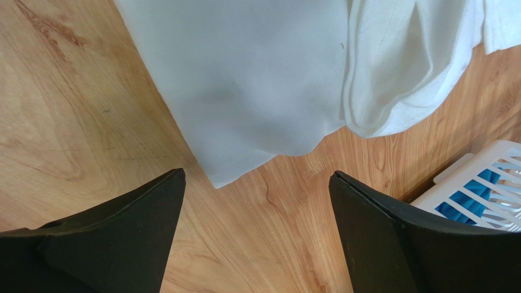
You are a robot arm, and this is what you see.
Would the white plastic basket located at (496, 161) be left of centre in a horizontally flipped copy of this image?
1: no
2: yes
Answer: 2
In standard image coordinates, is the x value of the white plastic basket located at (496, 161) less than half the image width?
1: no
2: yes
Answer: 1
